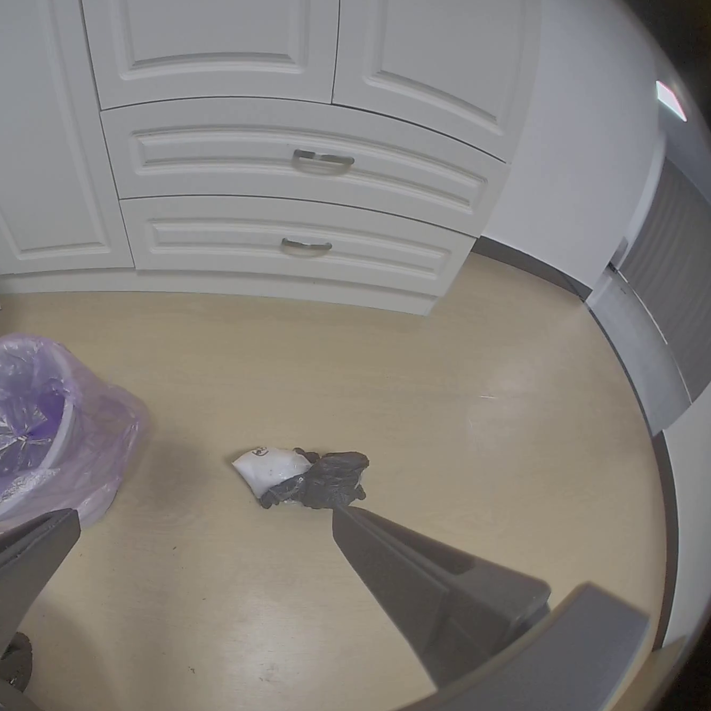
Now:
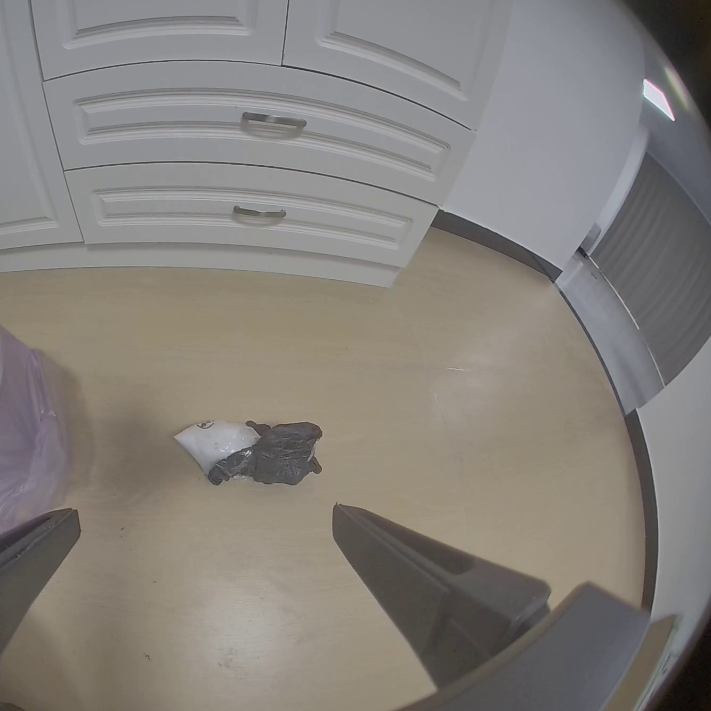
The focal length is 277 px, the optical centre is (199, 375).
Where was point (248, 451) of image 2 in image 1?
[300, 478]
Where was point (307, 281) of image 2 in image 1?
[349, 309]
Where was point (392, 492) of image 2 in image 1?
[429, 518]
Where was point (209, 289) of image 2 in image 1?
[255, 317]
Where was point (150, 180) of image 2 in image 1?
[202, 212]
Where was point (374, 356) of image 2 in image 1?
[414, 385]
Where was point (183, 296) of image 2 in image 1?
[231, 323]
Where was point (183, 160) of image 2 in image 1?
[235, 193]
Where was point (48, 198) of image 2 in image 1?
[102, 224]
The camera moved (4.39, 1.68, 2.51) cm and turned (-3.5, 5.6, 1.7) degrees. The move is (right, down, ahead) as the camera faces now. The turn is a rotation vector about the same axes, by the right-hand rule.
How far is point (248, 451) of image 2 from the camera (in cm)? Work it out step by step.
In image 1: (300, 478)
Lens distortion: too large to triangulate
Depth by eye ≈ 35.5 cm
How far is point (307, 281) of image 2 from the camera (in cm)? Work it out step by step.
In image 1: (349, 309)
Lens distortion: too large to triangulate
Depth by eye ≈ 65.1 cm
